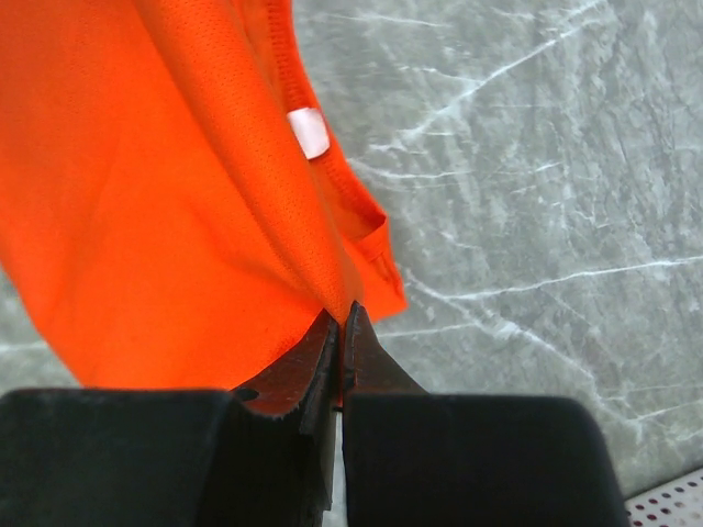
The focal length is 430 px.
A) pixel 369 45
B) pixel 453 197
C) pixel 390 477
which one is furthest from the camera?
pixel 453 197

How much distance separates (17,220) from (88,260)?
4.0cm

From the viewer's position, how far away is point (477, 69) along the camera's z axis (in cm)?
24.9

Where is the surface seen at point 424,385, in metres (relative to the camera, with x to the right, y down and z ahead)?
(0.042, 0.082, 0.283)

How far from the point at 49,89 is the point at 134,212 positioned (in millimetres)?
67

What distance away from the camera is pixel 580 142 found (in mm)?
268

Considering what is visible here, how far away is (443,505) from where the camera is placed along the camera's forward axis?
0.03 metres

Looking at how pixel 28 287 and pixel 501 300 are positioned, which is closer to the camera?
pixel 28 287

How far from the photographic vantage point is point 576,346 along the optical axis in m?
0.30

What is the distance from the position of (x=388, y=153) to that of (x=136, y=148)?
0.430ft

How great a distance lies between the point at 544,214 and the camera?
0.27m

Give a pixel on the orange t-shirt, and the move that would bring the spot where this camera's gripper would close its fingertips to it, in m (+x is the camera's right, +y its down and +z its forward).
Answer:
(143, 198), offset (-0.096, -0.048, 0.052)

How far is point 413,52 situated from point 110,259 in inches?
7.60

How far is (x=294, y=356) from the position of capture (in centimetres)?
9.8

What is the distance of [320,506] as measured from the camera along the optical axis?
74mm

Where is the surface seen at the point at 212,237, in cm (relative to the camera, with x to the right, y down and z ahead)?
(-6.8, -1.1, 20.0)

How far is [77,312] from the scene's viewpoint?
0.21 metres

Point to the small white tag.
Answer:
[309, 133]

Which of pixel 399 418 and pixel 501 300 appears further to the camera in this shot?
pixel 501 300
